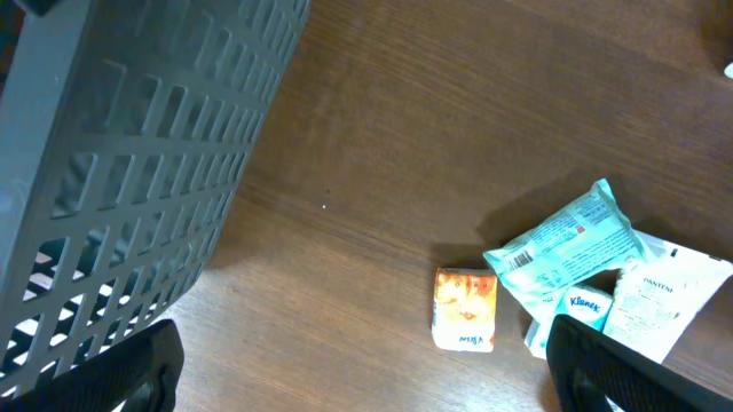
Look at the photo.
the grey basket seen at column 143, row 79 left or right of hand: left
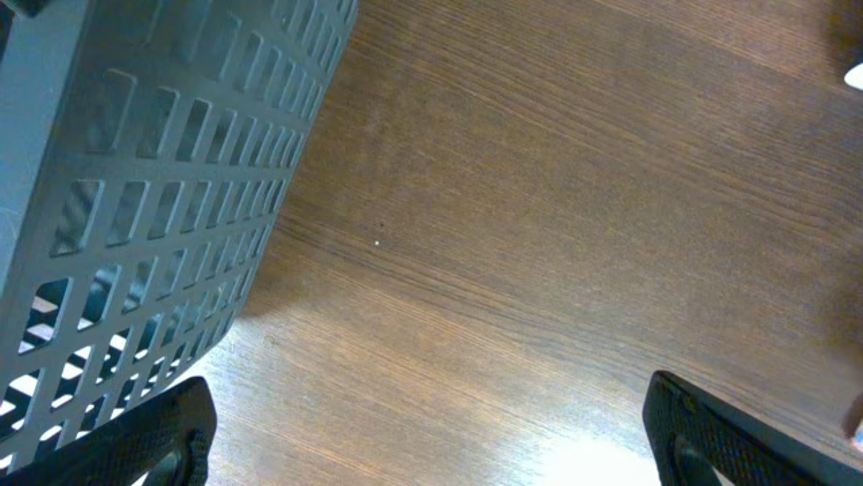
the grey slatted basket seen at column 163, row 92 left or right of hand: left
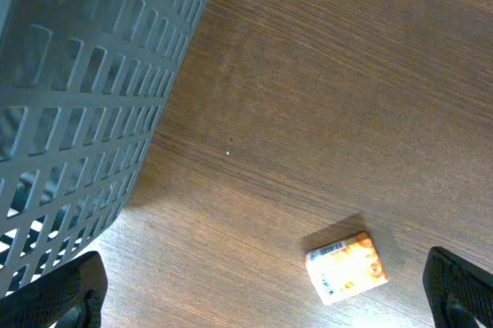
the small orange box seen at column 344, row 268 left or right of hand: right
